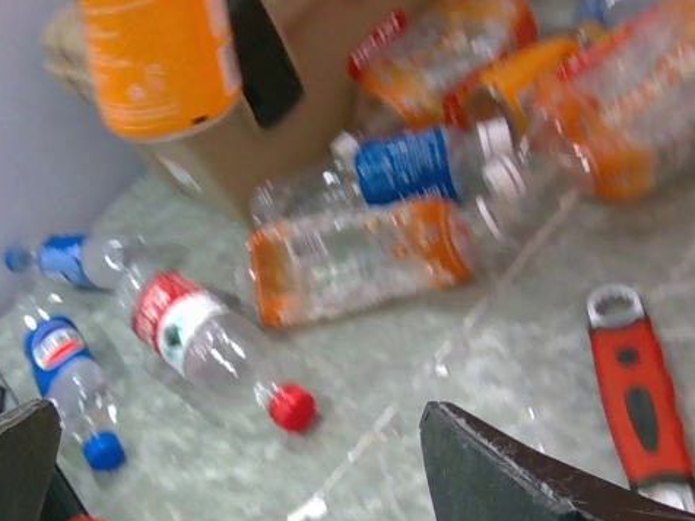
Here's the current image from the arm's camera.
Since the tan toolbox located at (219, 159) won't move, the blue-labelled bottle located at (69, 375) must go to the right in the image to meet it.
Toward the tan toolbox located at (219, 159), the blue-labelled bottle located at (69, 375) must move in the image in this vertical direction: up.
